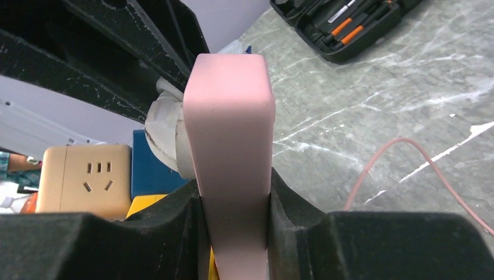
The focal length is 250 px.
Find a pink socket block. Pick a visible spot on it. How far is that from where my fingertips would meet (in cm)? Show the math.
Where the fingertips would meet: at (241, 170), depth ≈ 14.9 cm
Pink socket block: at (229, 98), depth ≈ 7.4 cm
Forward = object depth − fingertip depth = 7.4 − 14.9 = -7.5 cm
Right of the fingertips ≈ -0.1 cm
Down from the fingertips ≈ -3.0 cm
Total distance = √(forward² + right² + down²) = √((-7.5)² + (-0.1)² + (-3.0)²) = 8.1 cm
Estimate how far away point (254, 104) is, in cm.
7.4
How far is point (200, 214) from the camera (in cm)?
10.1
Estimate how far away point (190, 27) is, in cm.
14.7
